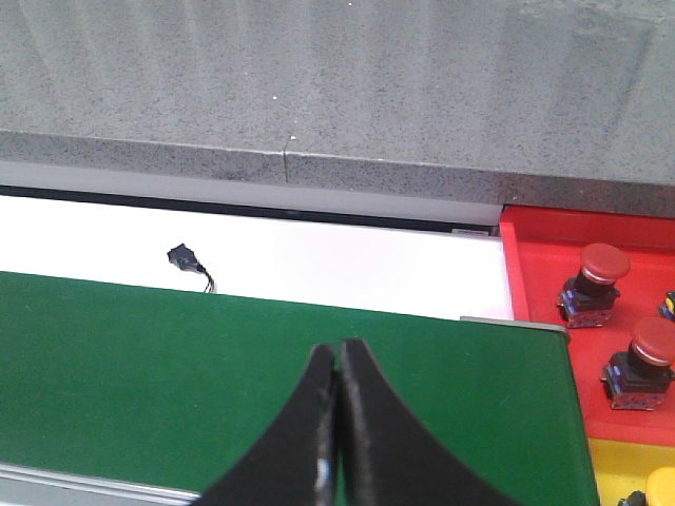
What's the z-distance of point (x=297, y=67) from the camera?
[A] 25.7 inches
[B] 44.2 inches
[A] 25.7 inches
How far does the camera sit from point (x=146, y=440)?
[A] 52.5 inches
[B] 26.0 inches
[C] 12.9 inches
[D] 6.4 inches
[C] 12.9 inches
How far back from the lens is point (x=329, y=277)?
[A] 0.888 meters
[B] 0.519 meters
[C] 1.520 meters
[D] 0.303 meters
[B] 0.519 meters
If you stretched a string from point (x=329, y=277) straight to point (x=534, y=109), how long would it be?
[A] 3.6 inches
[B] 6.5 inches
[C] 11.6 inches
[C] 11.6 inches
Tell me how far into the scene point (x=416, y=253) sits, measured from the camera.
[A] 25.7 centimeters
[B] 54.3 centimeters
[B] 54.3 centimeters
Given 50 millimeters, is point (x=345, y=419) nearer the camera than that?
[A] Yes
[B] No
[B] No
